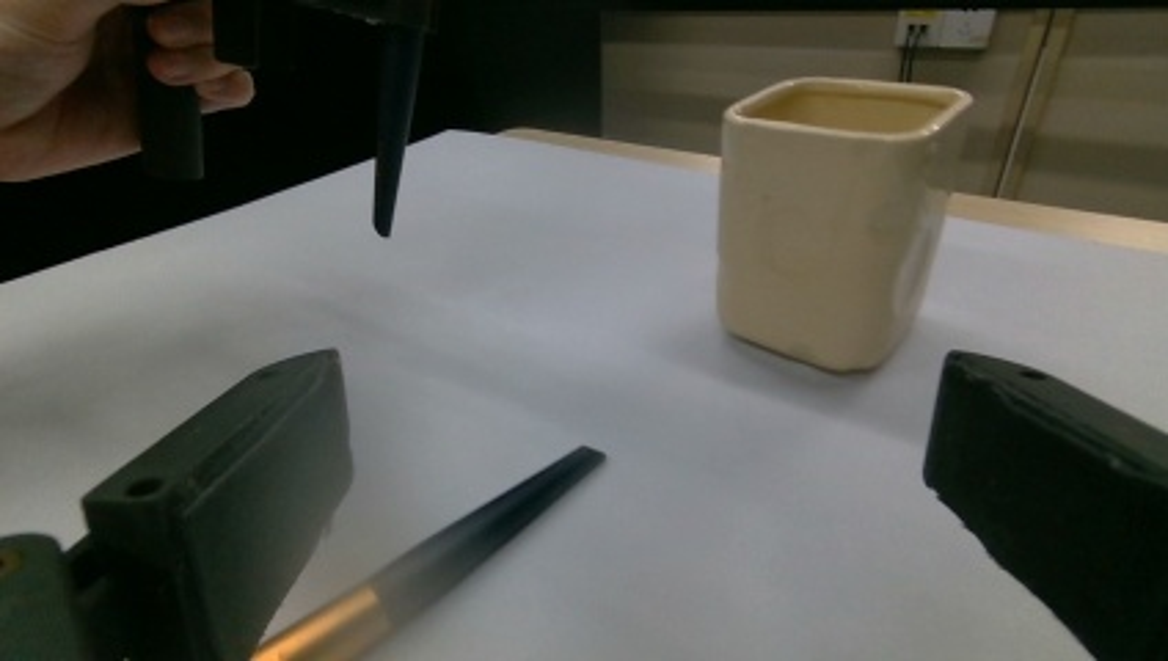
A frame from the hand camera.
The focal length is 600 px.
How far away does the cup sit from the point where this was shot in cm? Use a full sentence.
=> The depth of the cup is 23.0 cm.
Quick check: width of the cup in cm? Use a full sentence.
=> The cup measures 9.1 cm across.
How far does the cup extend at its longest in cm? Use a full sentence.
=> The longest visible dimension of the cup is 13.3 cm.
